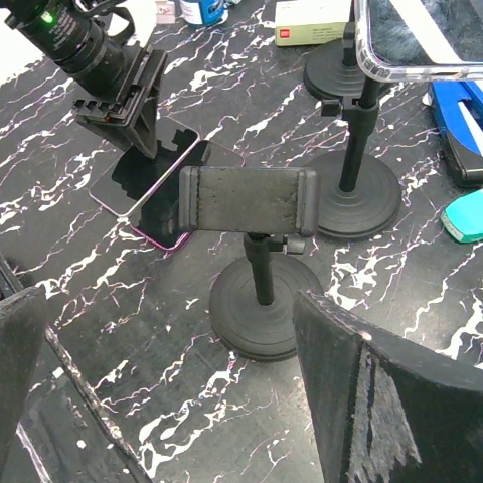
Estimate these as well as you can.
With the camera held level facing north, which way from centre lies the phone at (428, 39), west or east?
A: east
B: west
-> A
In photo terms, if a rope tied to the phone is pulled leftwards, does the phone move toward the centre or away from the centre?
A: toward the centre
B: away from the centre
-> A
